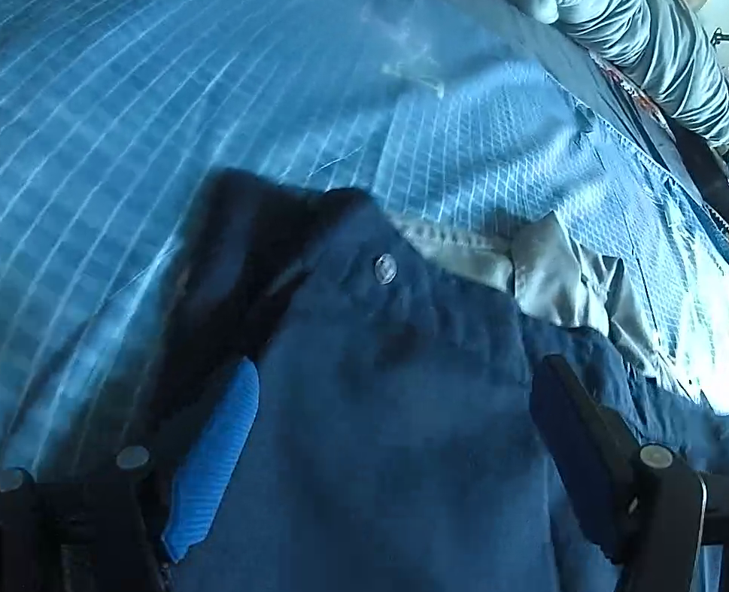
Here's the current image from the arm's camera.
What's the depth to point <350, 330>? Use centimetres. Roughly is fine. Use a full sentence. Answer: The z-distance from the camera to point <350, 330> is 18 cm.
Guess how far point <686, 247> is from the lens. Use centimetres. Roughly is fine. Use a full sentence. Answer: Looking through the camera, point <686, 247> is about 61 cm away.
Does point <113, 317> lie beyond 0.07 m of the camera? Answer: Yes
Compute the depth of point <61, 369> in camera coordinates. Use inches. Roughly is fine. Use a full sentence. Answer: The camera sees point <61, 369> at a depth of 5 in.
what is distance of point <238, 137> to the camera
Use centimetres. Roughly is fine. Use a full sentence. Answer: From the lens, point <238, 137> is about 21 cm away.
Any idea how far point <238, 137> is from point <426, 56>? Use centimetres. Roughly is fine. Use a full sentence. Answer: As the crow flies, point <238, 137> to point <426, 56> is 25 cm.
